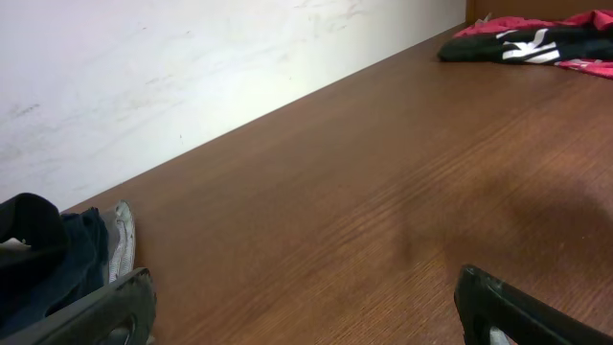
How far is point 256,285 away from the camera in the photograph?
1.026ft

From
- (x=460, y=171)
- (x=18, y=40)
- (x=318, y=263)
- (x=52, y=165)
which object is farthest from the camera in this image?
(x=52, y=165)

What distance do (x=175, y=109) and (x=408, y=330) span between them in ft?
1.718

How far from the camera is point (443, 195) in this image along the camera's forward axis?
356 millimetres

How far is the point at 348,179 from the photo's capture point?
423 mm

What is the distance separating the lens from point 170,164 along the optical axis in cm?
58.4

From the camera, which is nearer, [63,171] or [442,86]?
[63,171]

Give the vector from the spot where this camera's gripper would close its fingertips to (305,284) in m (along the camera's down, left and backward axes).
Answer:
(0.074, 0.002, -0.205)

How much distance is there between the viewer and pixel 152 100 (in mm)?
549

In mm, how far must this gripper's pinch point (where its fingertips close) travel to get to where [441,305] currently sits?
208

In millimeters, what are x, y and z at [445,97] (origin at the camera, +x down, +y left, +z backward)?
(-136, -248, -555)

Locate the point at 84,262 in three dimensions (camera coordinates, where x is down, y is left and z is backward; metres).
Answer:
(0.092, 0.232, -0.320)

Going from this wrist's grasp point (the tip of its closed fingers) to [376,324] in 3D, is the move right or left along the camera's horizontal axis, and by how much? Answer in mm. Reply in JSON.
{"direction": "right", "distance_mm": 58}

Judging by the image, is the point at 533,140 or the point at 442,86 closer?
the point at 533,140

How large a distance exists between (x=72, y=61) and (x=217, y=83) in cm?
22.7

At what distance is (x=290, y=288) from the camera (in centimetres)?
30.0

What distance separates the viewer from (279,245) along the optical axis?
350 mm

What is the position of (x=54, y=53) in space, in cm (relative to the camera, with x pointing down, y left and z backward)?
(-17.8, 37.6, -45.6)

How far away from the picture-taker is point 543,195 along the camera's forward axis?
324mm

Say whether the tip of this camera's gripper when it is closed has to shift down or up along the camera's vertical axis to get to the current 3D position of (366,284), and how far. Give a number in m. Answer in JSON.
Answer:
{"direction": "down", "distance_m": 0.069}

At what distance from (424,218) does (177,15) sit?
0.505 m

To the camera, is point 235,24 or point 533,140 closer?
point 533,140

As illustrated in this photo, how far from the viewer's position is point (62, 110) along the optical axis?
0.486 metres

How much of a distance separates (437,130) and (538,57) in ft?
0.961

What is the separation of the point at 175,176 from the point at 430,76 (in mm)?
541

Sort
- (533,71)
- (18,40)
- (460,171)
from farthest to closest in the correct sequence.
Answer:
(533,71)
(18,40)
(460,171)

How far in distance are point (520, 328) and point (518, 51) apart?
0.694 meters
